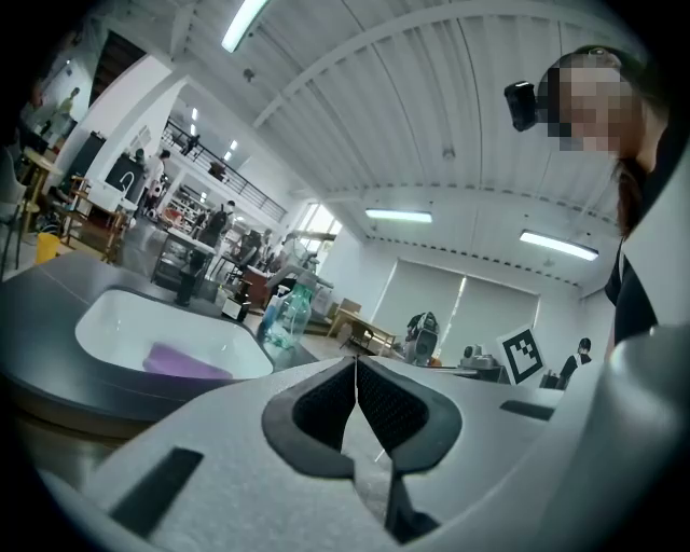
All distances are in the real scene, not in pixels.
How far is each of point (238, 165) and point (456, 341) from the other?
384.60 inches

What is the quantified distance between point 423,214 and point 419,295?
2.155 metres

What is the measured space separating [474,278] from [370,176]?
3102 millimetres

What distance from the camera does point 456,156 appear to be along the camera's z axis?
4.603 ft

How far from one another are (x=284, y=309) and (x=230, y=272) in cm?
324.5

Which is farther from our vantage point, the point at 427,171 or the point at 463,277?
the point at 463,277

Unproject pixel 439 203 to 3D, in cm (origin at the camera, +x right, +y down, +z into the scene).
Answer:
(131.0, -106.1, 209.8)

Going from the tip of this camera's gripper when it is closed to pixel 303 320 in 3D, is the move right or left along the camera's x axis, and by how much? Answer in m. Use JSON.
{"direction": "left", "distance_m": 0.170}

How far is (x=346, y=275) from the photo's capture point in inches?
190.05

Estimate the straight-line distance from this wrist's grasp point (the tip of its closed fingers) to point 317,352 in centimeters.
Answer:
281.6

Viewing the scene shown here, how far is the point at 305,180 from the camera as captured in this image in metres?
2.826

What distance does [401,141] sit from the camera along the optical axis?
1.572 metres

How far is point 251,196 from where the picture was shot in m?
6.398

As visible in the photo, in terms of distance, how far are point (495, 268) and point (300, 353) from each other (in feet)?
13.245

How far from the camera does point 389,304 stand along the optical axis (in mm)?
4038

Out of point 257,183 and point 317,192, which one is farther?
point 257,183

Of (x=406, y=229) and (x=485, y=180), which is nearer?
(x=485, y=180)

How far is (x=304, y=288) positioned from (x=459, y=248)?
3616mm

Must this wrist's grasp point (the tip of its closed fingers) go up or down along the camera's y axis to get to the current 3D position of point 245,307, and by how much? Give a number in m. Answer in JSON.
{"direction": "down", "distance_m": 0.064}

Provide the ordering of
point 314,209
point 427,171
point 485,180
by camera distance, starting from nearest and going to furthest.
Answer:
point 485,180 → point 427,171 → point 314,209

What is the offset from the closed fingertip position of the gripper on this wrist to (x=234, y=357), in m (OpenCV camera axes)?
(-0.302, 0.156, 0.228)

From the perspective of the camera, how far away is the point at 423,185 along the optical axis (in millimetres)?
2093

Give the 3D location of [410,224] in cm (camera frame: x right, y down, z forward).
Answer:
(126.7, -106.7, 322.4)

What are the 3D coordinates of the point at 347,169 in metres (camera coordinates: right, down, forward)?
(-0.038, -1.777, 2.449)

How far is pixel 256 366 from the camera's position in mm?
348

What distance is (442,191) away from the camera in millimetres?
1915

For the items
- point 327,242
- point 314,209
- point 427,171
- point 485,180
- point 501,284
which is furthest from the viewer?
point 314,209
